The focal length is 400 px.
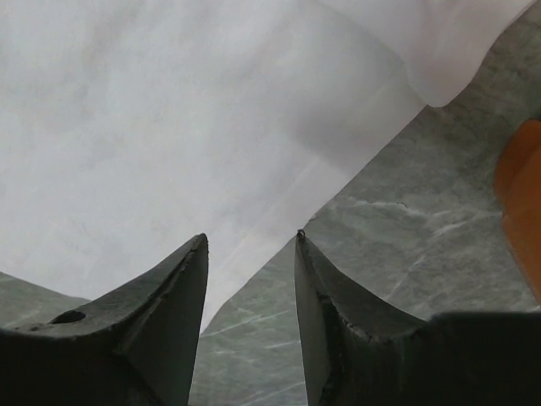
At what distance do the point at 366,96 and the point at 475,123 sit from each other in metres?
0.063

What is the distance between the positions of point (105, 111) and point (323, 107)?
0.356ft

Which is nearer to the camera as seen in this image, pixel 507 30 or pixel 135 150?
pixel 507 30

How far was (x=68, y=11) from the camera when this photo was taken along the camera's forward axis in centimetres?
16.6

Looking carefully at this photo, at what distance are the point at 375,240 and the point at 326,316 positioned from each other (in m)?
0.198

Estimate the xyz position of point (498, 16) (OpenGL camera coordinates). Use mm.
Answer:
(101, 82, -175)

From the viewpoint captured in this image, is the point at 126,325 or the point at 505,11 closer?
the point at 126,325

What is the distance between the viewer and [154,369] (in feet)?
0.264

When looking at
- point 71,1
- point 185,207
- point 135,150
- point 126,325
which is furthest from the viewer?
point 185,207

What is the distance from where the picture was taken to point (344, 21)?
17.4 cm

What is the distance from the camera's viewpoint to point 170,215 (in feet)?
0.805

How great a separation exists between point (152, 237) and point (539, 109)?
0.232 metres

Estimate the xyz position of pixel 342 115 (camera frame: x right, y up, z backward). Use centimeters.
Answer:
(3.7, 4.5, -20.5)

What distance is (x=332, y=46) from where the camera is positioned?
0.594 feet

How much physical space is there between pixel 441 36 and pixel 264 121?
91 millimetres

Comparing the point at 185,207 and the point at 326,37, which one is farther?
the point at 185,207

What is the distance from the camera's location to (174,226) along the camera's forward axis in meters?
0.252

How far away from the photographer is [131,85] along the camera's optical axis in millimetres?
189

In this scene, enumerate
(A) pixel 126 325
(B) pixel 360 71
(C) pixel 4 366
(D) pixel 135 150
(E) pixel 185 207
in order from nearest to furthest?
1. (C) pixel 4 366
2. (A) pixel 126 325
3. (B) pixel 360 71
4. (D) pixel 135 150
5. (E) pixel 185 207

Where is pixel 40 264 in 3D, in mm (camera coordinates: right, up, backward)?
(-157, -42, -270)

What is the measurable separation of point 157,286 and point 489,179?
0.700ft

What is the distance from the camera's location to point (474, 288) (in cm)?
30.8

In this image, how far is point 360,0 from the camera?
0.554ft
